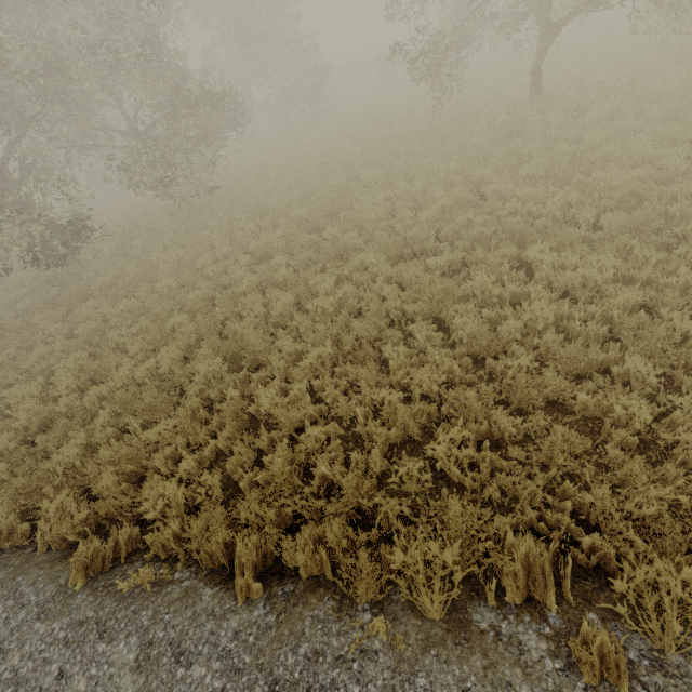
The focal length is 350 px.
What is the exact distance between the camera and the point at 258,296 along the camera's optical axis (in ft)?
25.7

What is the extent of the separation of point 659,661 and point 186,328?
8645mm

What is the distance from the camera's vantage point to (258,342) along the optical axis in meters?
6.50

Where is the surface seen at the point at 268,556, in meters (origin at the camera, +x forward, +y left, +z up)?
(3.90, 0.87, -2.37)

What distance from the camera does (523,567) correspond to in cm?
309

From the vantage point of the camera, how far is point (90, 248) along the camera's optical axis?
51.6ft

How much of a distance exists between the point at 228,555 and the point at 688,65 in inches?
760

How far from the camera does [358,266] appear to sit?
26.8ft

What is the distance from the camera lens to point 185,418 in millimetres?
5590

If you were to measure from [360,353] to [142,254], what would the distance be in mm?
11132

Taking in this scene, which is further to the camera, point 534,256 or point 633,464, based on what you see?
point 534,256

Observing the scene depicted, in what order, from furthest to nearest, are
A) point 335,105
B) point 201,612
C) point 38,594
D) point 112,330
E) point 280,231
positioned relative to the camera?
point 335,105
point 280,231
point 112,330
point 38,594
point 201,612

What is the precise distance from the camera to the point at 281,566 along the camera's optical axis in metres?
3.88

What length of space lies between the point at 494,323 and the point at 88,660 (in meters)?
6.60

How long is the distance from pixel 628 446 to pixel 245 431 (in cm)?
517

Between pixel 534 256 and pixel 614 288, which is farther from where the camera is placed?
pixel 534 256

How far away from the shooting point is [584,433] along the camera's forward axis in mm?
4160

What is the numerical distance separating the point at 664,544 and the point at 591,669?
136cm

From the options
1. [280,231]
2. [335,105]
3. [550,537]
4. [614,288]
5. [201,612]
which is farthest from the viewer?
[335,105]

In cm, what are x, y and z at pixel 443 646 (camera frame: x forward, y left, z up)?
(278, -79, -241)

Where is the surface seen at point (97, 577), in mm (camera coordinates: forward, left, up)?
(4121, 2956, -2762)

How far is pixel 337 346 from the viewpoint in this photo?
263 inches
